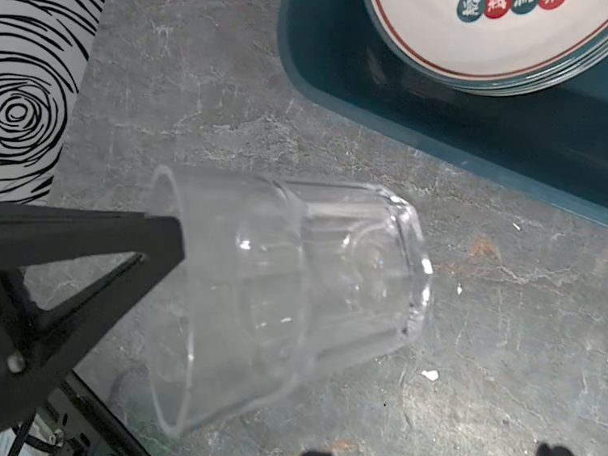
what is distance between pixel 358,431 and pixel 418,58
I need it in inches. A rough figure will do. ~9 inches.
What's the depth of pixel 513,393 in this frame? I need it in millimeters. ~308 millimeters.
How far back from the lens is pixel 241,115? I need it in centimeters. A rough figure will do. ~46 centimeters.
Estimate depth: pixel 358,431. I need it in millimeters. ~382 millimeters.
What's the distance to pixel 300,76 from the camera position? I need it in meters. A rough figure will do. ~0.32 meters.
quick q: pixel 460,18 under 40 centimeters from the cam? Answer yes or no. Yes.
